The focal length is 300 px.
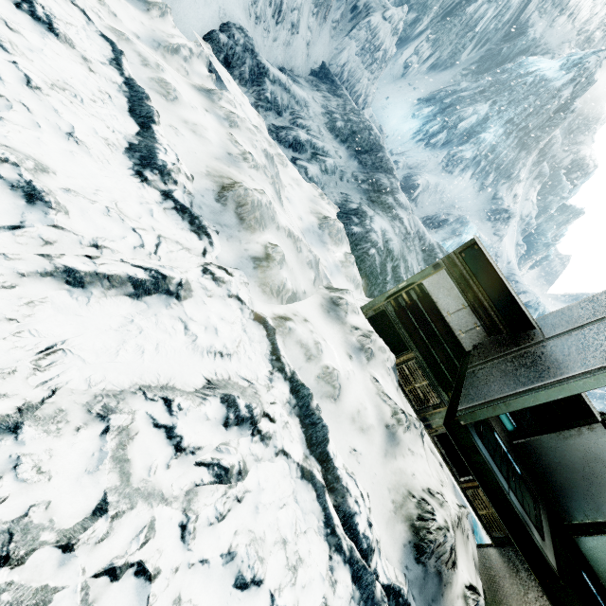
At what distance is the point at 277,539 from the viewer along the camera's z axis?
127 inches

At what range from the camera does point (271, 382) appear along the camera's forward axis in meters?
4.66

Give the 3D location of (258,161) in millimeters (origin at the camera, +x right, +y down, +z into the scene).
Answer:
(-1165, -3666, 7848)

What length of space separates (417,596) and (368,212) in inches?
463

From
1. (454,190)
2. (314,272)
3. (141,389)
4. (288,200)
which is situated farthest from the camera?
(454,190)

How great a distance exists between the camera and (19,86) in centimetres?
358

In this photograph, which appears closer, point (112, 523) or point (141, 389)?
point (112, 523)

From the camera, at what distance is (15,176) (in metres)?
2.86

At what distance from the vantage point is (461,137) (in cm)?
2750

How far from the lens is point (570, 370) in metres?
3.81

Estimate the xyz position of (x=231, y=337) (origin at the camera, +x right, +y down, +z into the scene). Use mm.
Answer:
(-1045, 505, 4430)

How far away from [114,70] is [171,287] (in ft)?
16.3

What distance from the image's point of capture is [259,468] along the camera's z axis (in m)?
3.50

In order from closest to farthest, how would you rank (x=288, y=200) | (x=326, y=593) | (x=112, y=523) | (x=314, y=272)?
(x=112, y=523) < (x=326, y=593) < (x=314, y=272) < (x=288, y=200)

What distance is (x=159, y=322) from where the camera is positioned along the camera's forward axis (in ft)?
11.7

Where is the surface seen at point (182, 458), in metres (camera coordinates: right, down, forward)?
(-1.14, 1.47, 2.85)

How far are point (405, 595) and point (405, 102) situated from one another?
35.2m

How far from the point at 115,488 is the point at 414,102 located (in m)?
36.3

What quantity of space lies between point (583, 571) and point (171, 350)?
23.7 feet

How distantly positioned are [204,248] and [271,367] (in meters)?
2.26

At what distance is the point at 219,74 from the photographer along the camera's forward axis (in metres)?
11.0

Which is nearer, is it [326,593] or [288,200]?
[326,593]

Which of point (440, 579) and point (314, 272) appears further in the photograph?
point (314, 272)
